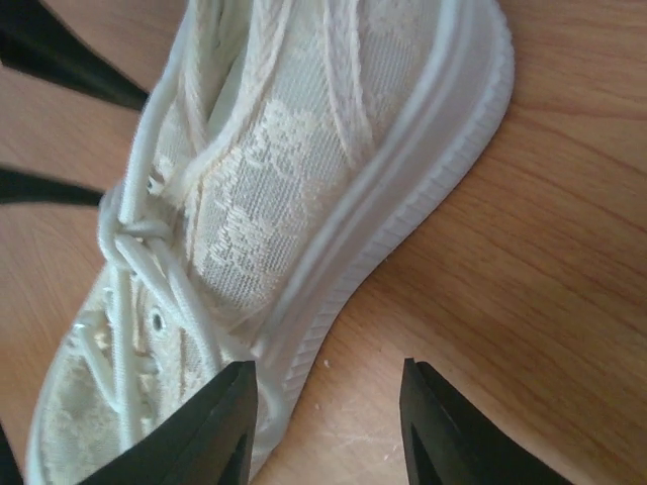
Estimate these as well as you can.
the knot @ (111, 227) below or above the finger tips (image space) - above
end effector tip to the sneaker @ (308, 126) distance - 6.0 centimeters
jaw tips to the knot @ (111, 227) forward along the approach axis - 3.1 centimeters
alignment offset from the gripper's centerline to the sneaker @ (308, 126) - 0.5 centimeters to the left, then 5.7 centimeters up
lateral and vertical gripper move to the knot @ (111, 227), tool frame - 6.3 centimeters to the left, then 2.6 centimeters up
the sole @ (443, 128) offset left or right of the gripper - 3.0 centimeters to the right
